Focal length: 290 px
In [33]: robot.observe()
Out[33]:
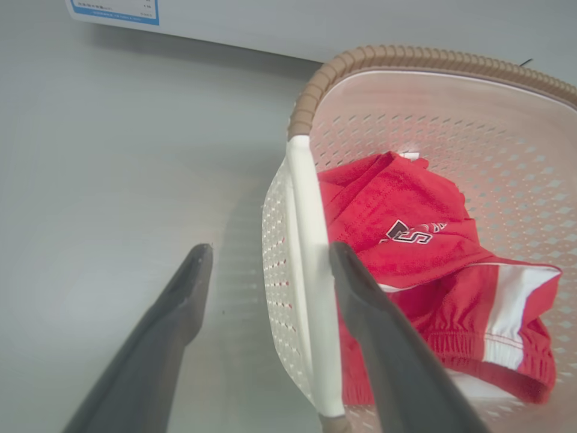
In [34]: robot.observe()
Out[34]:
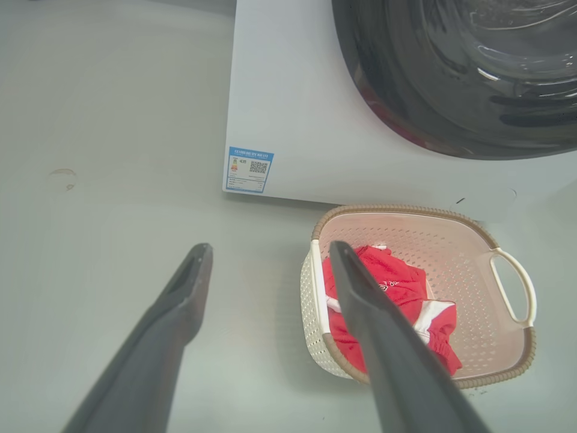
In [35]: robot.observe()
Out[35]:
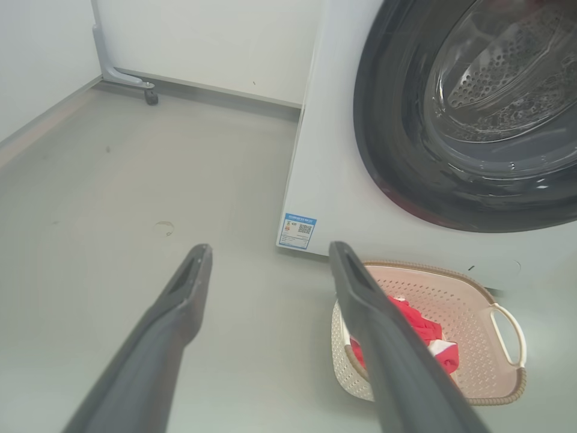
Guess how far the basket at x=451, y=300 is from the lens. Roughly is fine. approx. 0.61 metres
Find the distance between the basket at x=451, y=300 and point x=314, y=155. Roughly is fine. approx. 0.41 metres
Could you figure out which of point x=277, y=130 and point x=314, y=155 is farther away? point x=277, y=130
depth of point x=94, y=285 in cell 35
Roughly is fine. approx. 0.59 metres
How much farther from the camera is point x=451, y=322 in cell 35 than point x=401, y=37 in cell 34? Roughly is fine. 0.33 metres
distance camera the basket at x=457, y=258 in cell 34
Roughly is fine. approx. 0.49 metres
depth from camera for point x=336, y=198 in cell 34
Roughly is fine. approx. 0.56 metres
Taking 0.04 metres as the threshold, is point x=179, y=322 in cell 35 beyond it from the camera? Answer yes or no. yes
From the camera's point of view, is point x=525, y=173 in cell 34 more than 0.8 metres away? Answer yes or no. no
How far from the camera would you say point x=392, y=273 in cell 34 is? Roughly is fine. approx. 0.46 metres
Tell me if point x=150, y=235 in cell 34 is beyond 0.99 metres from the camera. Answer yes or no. no
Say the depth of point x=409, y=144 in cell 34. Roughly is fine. approx. 0.44 metres
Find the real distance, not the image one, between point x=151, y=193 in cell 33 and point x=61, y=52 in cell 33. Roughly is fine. approx. 0.17 metres
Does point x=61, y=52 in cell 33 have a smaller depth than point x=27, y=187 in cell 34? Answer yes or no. yes
